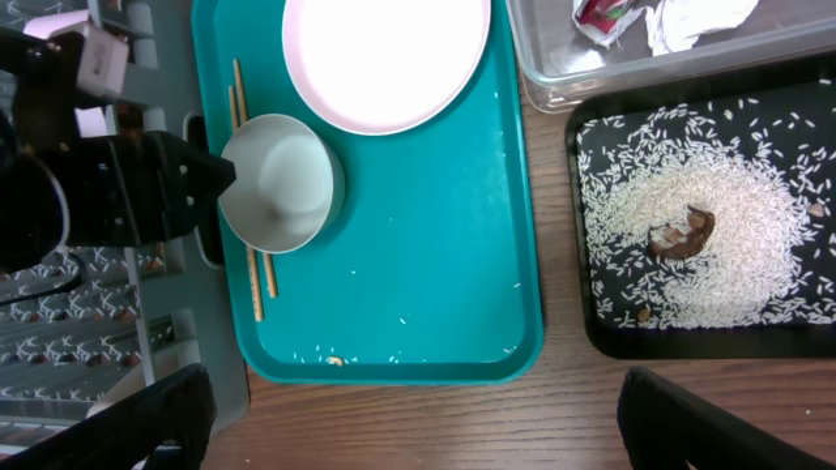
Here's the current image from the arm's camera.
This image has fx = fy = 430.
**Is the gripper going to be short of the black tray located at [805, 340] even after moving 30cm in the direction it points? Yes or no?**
No.

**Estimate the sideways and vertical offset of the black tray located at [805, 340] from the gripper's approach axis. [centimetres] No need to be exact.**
Right 27cm, down 12cm.

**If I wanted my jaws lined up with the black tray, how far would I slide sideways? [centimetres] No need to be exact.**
Right 27cm.

